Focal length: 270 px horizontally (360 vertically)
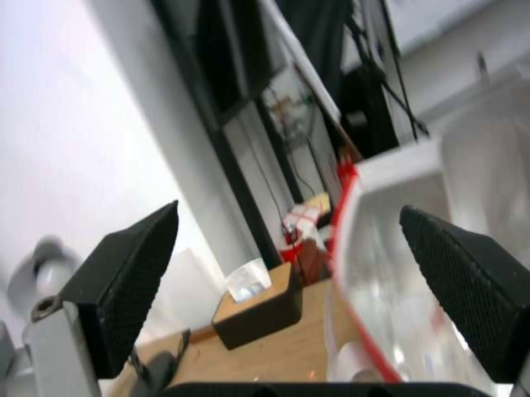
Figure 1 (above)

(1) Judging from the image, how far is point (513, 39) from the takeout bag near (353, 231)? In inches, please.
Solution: approx. 107.5 inches
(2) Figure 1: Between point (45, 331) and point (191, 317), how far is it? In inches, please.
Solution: approx. 32.9 inches
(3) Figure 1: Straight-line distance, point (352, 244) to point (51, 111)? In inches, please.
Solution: approx. 34.5 inches
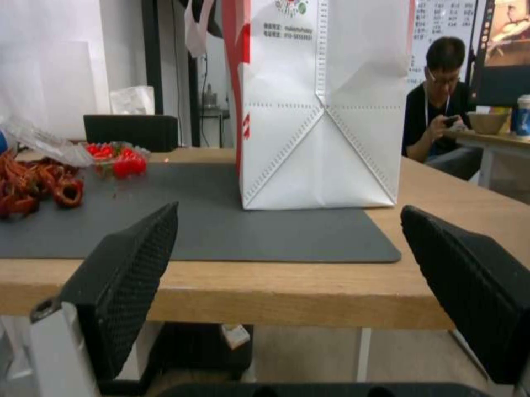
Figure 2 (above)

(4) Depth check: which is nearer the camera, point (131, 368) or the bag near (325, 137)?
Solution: the bag near (325, 137)
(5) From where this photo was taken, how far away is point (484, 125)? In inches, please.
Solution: approx. 48.0 inches
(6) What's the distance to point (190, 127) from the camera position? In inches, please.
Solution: approx. 57.8 inches
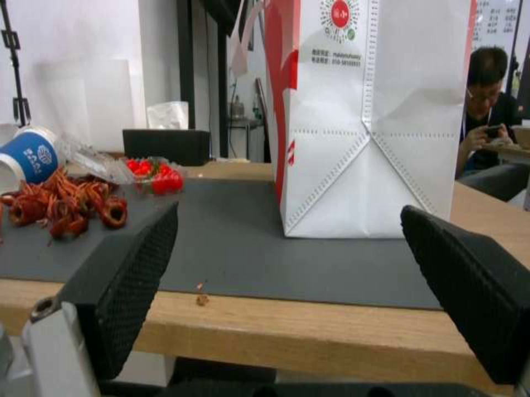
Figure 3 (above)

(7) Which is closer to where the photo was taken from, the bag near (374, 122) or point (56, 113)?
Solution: the bag near (374, 122)
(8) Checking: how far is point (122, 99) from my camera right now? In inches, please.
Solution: approx. 32.2 inches
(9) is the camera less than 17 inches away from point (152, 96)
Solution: no
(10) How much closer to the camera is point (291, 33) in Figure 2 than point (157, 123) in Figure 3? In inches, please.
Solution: 19.8 inches
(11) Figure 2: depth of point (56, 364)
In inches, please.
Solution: approx. 2.3 inches
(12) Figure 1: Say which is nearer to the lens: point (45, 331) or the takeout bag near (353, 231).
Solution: point (45, 331)
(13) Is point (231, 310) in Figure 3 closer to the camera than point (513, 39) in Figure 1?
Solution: yes
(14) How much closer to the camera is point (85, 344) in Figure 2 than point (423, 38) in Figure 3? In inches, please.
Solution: 8.6 inches
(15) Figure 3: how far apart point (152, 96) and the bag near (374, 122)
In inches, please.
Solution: approx. 32.0 inches
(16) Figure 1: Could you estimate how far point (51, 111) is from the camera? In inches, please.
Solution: approx. 29.8 inches
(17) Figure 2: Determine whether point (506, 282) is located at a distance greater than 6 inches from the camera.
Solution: no
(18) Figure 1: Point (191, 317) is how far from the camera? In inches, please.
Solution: approx. 33.1 inches
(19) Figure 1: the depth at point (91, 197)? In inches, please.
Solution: approx. 32.1 inches
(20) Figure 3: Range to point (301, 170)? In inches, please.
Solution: approx. 12.2 inches
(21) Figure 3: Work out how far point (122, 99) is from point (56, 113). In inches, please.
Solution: approx. 10.9 inches
